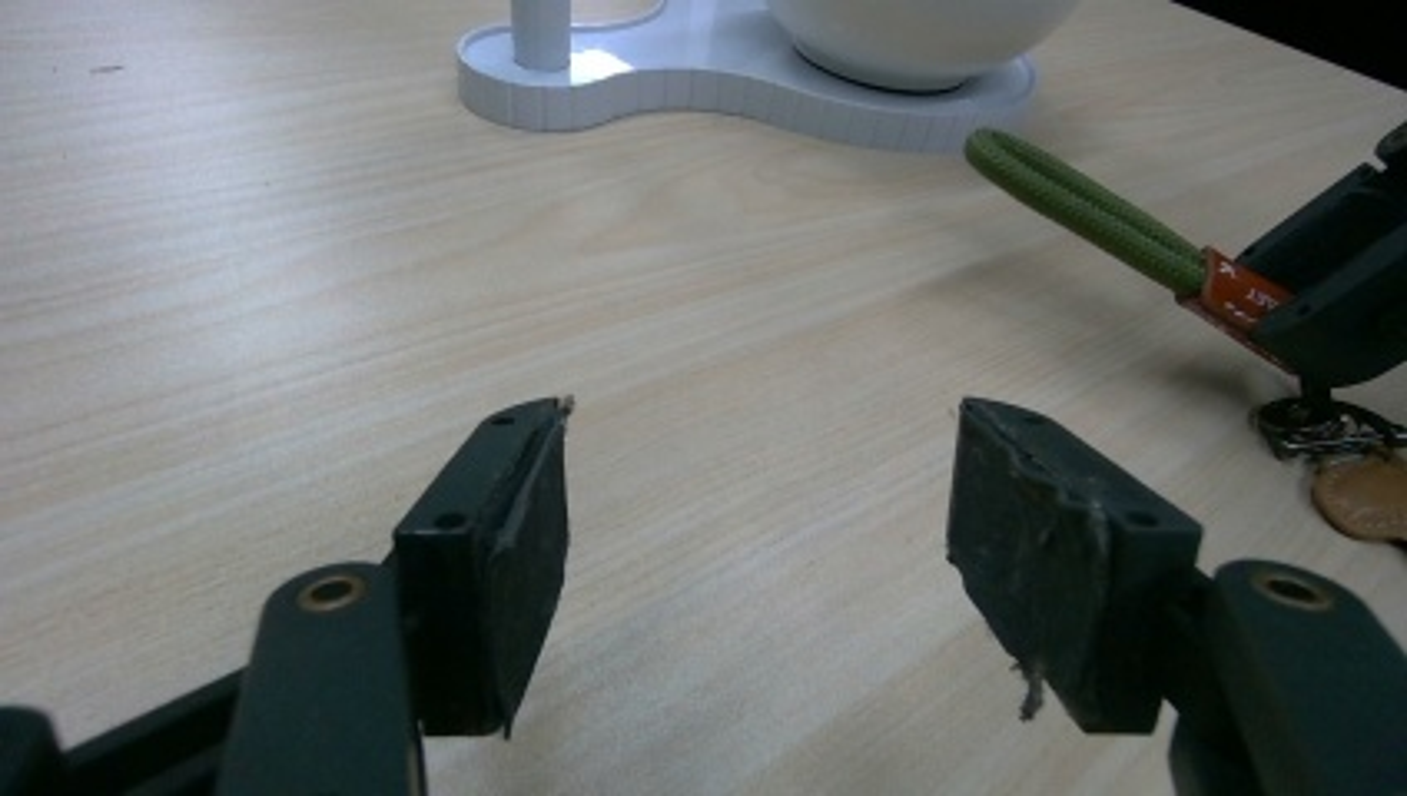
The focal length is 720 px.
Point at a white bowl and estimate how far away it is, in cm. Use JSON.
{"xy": [907, 44], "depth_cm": 24.7}
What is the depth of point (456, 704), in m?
0.07
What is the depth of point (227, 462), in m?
0.14
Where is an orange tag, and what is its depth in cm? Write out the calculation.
Position in the image: (1242, 293)
Endpoints: (1222, 321), (1250, 271)
Span in the image = √((1250 - 1222)² + (321 - 271)²) = 57 px
Actual span ≈ 1.4 cm
Distance = focal length · actual span / span in the image = 720 · 1.4 / 57 = 17.7 cm
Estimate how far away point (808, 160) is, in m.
0.26
